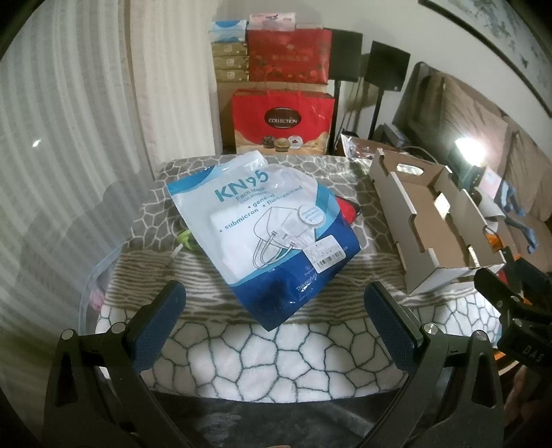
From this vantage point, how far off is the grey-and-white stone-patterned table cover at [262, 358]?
6.8 inches

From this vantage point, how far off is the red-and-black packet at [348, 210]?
10.0 inches

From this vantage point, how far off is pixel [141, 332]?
2.4 inches

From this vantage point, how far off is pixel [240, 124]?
25.2 inches

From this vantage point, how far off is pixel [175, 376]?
5.9 inches

